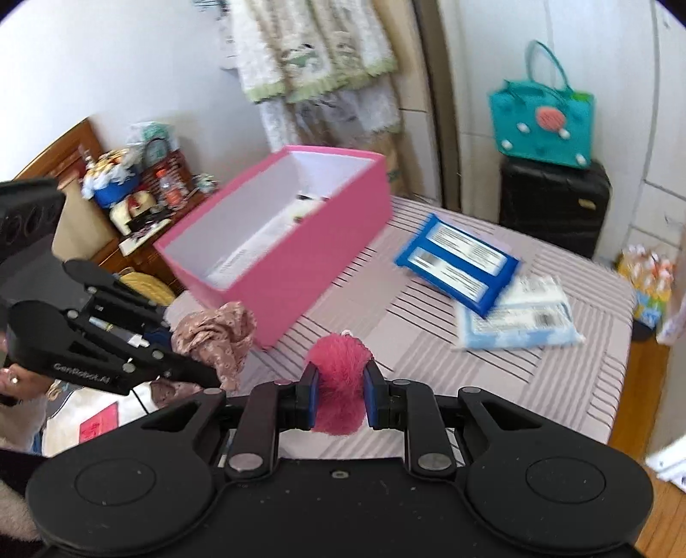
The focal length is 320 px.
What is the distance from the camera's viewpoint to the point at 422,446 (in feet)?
0.20

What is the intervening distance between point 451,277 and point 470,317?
0.05 metres

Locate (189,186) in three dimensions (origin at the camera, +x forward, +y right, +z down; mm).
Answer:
(1145, -609, -456)

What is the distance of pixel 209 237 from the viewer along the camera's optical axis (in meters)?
0.47

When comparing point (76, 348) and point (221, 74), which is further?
point (221, 74)

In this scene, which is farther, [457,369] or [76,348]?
[457,369]

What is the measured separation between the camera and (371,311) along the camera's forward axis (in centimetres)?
37.3

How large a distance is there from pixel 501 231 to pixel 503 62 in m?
0.75

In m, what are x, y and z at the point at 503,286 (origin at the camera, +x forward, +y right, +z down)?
(0.306, 0.173, -0.013)

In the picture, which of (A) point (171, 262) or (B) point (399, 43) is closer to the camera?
(A) point (171, 262)

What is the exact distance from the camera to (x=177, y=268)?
1.188ft

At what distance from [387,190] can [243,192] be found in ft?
0.75

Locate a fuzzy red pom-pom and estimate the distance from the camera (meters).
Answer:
(340, 365), 0.137 meters

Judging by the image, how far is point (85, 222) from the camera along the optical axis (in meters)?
0.97

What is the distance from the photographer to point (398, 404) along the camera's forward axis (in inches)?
3.79

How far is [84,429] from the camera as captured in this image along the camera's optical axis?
610 millimetres

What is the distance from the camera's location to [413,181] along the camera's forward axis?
143.6 centimetres

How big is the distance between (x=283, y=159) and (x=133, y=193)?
91.2 centimetres
